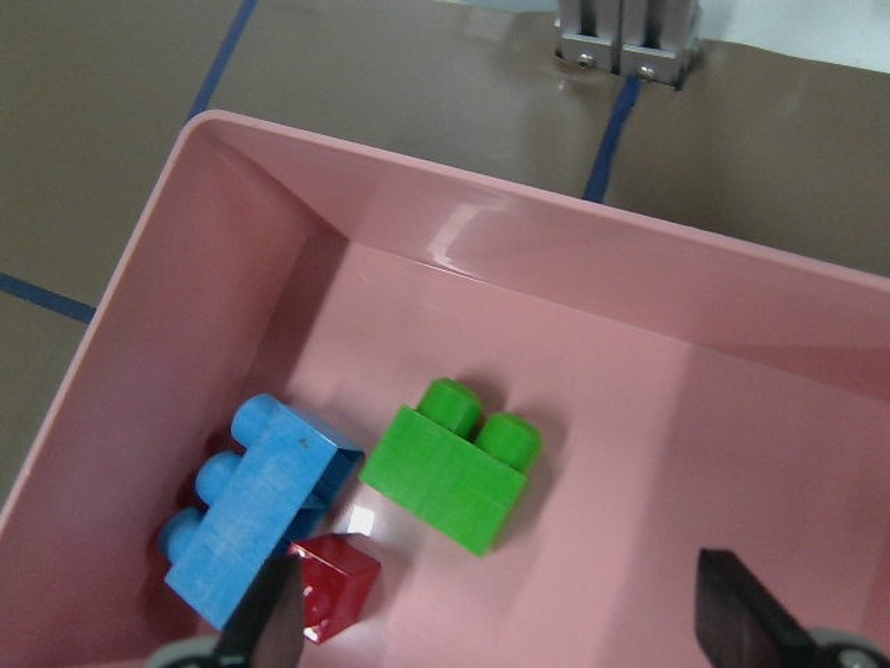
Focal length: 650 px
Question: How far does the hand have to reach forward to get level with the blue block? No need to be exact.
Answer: 0.13 m

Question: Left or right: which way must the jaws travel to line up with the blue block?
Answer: left

